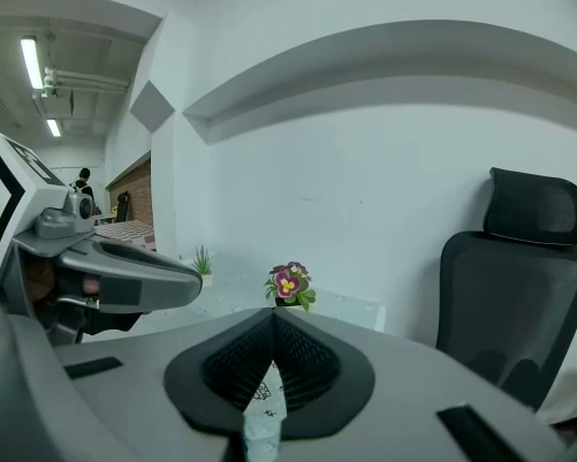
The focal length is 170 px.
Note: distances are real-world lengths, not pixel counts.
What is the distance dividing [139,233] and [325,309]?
1.58m

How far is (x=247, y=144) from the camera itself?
2.224ft

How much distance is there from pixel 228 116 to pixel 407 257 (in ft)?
3.02

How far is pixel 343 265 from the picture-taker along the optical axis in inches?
21.85

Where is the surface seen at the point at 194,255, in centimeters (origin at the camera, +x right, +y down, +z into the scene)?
(-49.8, 13.3, 84.1)

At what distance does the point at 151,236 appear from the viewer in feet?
3.78

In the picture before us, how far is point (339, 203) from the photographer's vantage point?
1.752 ft

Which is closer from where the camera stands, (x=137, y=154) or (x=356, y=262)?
(x=356, y=262)

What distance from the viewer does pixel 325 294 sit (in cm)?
53.4

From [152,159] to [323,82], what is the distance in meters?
1.03

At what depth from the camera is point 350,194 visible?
0.51 metres

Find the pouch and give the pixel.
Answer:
[260,413]

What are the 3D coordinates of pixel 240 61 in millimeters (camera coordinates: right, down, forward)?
(-156, -580, 428)

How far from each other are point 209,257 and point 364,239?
26.92 inches

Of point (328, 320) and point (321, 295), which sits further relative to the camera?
point (321, 295)

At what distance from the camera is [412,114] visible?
1.222 feet

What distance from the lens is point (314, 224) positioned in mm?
587

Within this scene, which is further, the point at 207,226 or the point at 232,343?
the point at 207,226
